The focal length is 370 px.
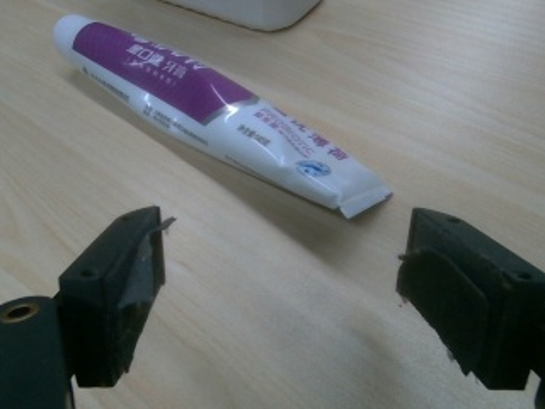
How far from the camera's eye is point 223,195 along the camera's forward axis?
0.531 ft

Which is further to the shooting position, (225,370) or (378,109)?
(378,109)

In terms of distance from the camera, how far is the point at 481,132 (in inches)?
6.89

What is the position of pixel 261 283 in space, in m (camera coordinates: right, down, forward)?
(-0.004, 0.030, 0.139)

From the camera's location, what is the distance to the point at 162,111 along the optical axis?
17.1 centimetres

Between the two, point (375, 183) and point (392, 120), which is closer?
point (375, 183)

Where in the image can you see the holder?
[246,9]

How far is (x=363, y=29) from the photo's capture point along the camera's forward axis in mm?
224

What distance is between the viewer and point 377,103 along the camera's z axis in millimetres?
189

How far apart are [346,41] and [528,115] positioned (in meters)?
0.101

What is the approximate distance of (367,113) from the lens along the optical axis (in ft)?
0.609

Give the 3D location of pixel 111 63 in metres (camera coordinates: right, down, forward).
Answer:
(-0.081, -0.071, 0.180)

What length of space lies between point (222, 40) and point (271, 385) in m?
0.195

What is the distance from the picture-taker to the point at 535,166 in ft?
0.535

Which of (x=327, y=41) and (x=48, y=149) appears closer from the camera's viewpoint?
(x=48, y=149)

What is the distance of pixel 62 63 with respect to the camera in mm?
223

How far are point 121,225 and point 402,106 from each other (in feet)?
0.503

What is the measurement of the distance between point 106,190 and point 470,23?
223 millimetres
